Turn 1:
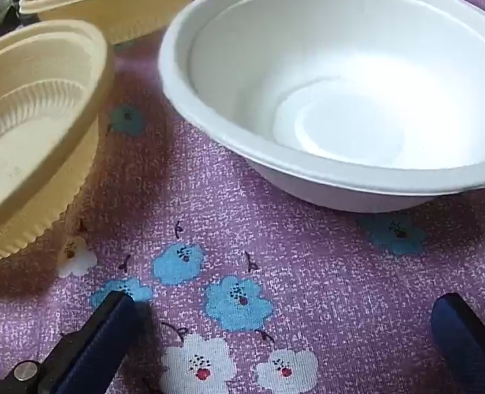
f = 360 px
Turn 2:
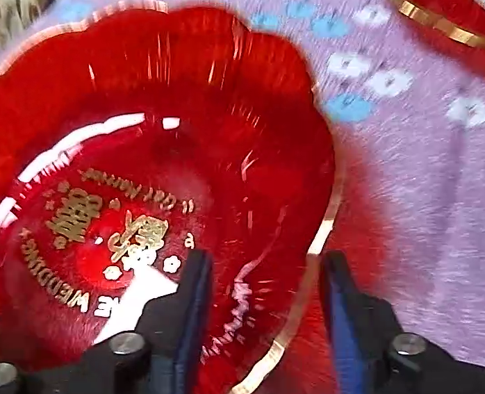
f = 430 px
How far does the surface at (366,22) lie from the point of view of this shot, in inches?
8.1 in

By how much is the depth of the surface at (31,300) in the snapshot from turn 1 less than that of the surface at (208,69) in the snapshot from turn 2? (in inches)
2.4 in

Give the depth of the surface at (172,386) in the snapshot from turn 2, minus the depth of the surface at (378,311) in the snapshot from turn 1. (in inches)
-1.3 in

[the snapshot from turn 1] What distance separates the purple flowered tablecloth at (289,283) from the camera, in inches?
4.6 in

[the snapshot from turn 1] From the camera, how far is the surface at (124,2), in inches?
7.0 in

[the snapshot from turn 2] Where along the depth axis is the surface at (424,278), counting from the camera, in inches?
5.1 in

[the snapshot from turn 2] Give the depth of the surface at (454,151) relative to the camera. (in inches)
6.0 in

